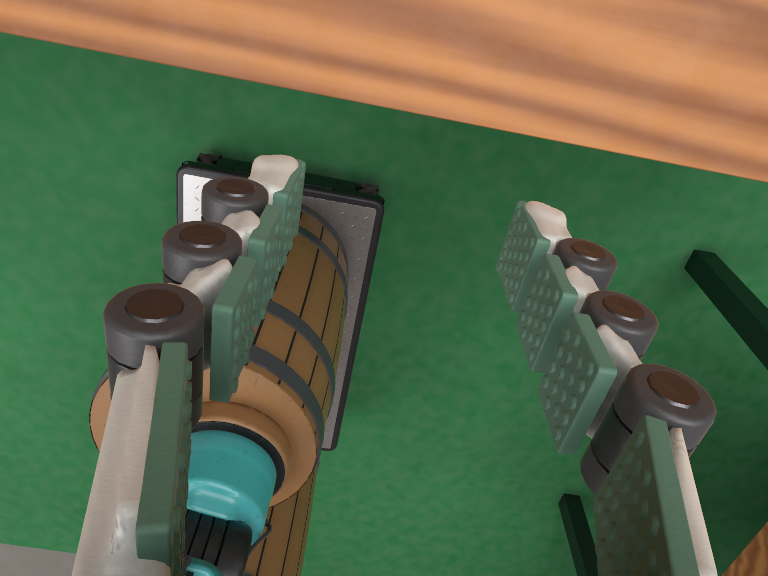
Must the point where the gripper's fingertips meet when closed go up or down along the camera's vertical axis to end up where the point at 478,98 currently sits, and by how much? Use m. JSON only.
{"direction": "up", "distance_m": 0.145}

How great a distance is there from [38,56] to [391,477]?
1617mm

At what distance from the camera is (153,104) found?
1374 mm

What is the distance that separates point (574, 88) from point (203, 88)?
1.096 metres

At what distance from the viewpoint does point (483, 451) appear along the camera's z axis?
1.957 meters

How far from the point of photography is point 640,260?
1.554m

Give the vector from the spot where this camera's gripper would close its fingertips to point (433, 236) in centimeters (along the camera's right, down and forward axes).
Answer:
(12.6, -12.6, 138.6)

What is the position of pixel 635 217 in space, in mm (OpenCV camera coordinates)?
(647, -181, 1488)

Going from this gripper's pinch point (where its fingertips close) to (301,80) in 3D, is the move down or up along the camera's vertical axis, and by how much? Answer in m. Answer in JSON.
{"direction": "up", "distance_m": 0.158}

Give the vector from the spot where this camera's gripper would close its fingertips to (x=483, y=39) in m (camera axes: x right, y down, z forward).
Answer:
(0.072, -0.183, 0.302)

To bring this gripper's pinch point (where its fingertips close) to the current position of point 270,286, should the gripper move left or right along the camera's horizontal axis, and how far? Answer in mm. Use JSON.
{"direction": "left", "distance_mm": 32}

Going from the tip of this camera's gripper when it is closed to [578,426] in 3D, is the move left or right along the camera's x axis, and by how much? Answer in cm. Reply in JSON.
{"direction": "right", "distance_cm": 3.1}

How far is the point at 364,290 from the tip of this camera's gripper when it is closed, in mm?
1296

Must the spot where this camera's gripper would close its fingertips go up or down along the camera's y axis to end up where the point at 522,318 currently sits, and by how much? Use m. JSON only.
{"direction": "down", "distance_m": 0.018}

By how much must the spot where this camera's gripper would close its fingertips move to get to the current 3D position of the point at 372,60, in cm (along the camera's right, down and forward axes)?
(-1.5, -17.1, 31.3)

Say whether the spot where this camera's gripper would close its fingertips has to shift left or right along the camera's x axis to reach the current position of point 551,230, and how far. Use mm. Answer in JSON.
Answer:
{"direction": "right", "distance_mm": 36}

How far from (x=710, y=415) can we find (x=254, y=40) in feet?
1.478

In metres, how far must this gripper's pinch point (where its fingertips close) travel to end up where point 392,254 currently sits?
1.421

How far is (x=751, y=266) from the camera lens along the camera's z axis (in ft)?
5.095

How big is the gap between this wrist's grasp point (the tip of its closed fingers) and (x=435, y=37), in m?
0.356
